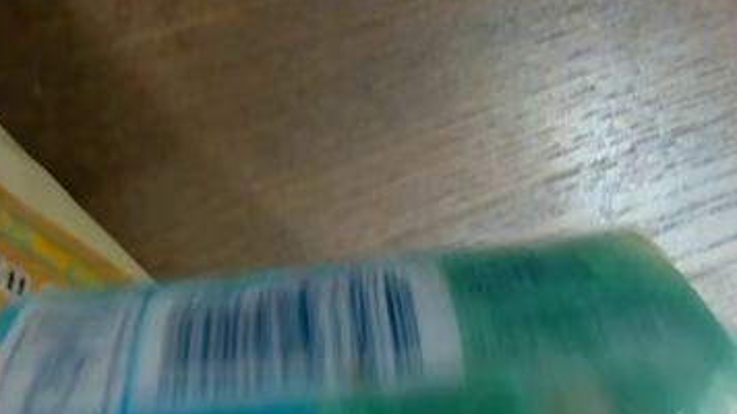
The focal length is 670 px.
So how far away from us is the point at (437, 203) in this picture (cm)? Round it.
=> 15 cm.
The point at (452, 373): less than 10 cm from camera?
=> Yep.
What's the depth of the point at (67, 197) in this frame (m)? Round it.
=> Looks like 0.11 m.
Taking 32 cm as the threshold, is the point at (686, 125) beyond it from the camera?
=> Nope.
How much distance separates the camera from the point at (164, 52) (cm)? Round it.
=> I'd estimate 12 cm.
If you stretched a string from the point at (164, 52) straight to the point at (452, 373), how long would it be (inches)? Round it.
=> 3 in or so.
